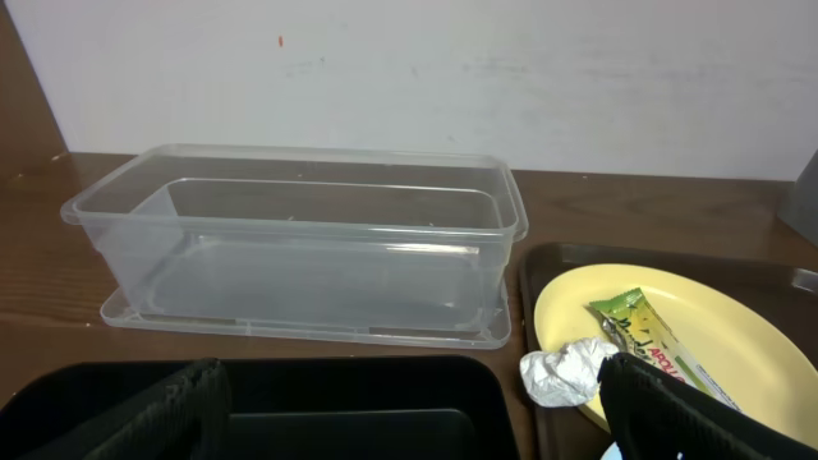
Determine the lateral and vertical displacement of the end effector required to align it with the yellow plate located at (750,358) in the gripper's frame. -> 249 millimetres to the right, then 145 millimetres down
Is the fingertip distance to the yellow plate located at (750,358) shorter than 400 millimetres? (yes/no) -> yes
